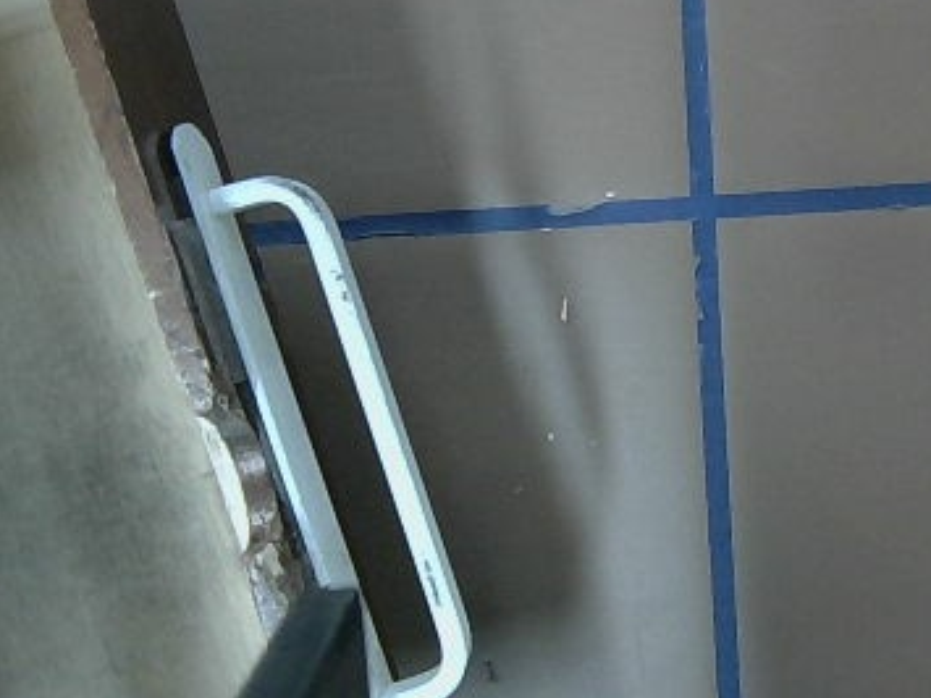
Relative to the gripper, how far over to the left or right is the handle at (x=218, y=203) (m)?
About 0.137 m to the left.
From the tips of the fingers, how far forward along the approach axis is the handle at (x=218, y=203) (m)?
The handle at (x=218, y=203): 0.198 m.
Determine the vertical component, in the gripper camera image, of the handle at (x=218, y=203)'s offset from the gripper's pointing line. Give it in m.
Offset is 0.031 m up.
